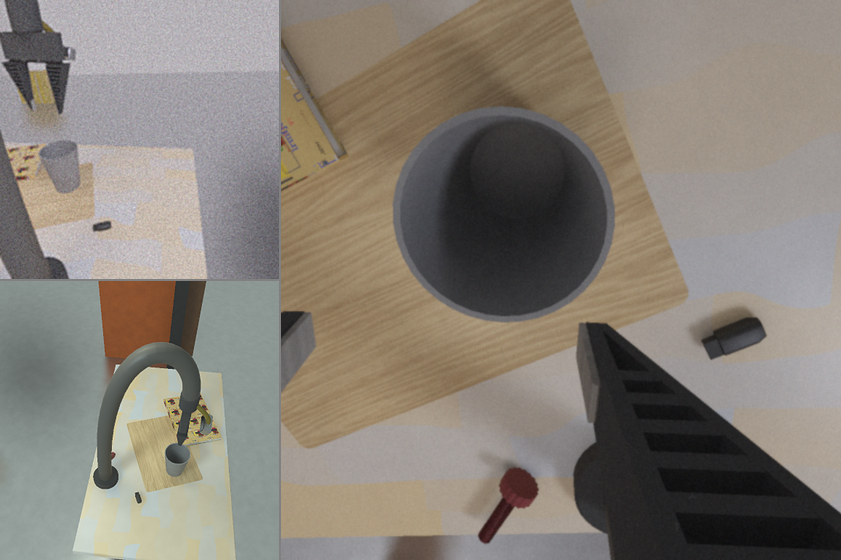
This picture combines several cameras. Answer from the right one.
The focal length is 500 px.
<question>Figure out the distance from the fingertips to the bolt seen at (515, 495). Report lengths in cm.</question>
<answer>The gap is 29.1 centimeters.</answer>
